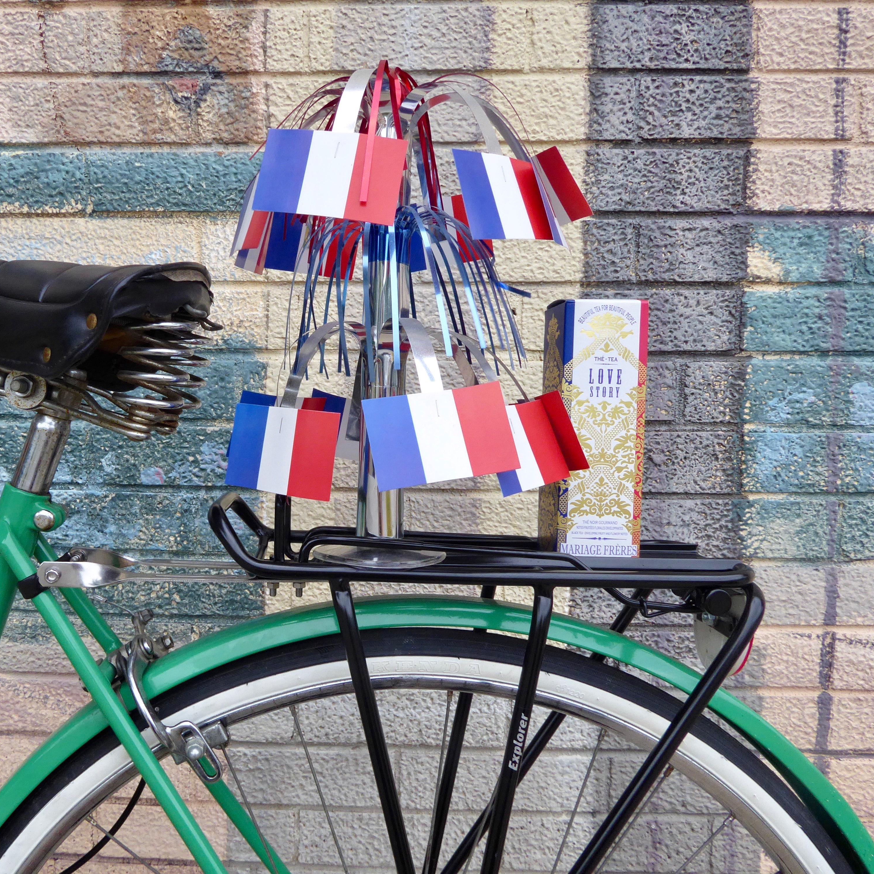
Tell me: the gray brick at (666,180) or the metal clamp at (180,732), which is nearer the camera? the metal clamp
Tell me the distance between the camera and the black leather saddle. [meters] 0.547 m
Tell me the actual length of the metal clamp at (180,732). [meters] 0.113 m
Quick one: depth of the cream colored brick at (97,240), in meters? 0.915 m
